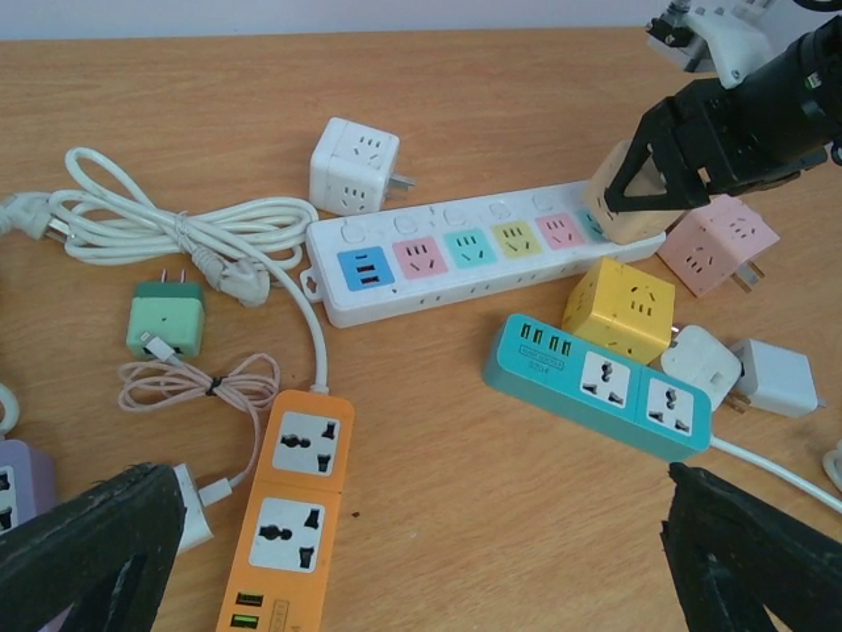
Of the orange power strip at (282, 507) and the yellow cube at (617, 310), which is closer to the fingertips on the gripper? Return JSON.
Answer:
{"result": "orange power strip"}
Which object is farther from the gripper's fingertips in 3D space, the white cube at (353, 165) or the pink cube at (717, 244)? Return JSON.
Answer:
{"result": "pink cube"}
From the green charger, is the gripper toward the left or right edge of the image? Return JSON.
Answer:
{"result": "right"}
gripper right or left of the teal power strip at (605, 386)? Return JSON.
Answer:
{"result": "left"}
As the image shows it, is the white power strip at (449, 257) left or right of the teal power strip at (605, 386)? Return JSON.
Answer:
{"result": "left"}
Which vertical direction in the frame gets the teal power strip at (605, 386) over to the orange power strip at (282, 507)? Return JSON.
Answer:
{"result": "down"}
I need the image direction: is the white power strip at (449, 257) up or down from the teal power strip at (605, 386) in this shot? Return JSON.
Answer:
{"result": "up"}
